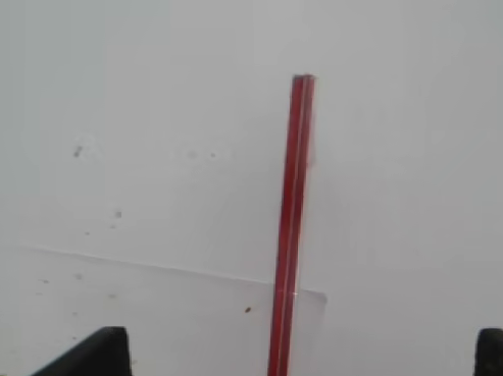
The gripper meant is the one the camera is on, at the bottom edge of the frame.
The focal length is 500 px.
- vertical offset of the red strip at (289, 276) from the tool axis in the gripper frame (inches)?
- down by 1.7 inches
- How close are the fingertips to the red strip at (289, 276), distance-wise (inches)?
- 5.4 inches
